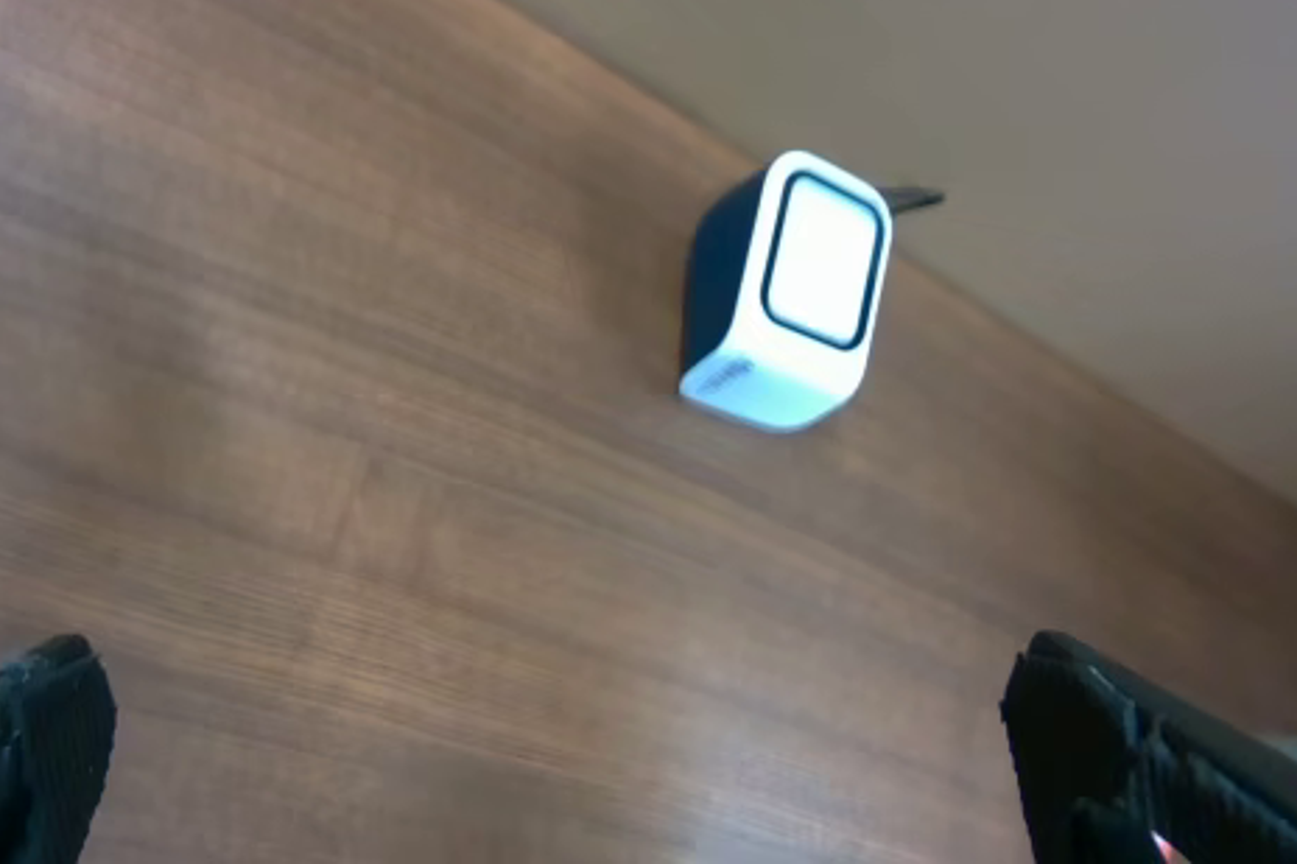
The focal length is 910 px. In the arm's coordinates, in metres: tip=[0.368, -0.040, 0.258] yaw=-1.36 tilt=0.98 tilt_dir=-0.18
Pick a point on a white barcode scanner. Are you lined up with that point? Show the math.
White barcode scanner: pixel (795, 236)
Where the gripper would land, going straight down: (163, 735)
Error right in the image: about 0.244 m
Error up in the image: about 0.237 m
Image right, in the arm's axes = (cos(yaw), sin(yaw)) = (cos(-1.36), sin(-1.36)) = (0.209, -0.978)
Image up, in the arm's axes = (-sin(yaw), cos(yaw)) = (0.978, 0.209)
Move = error right * image right + error up * image up = 0.244 * (0.209, -0.978) + 0.237 * (0.978, 0.209) = (0.283, -0.189) m
New position = tip + move = (0.368, -0.040) + (0.283, -0.189) = (0.651, -0.229) m
Length of the move = sqrt(0.283^2 + (-0.189)^2) = 0.340 m
Lined up (within 0.02 m)? 0.340 >= 0.02, so no
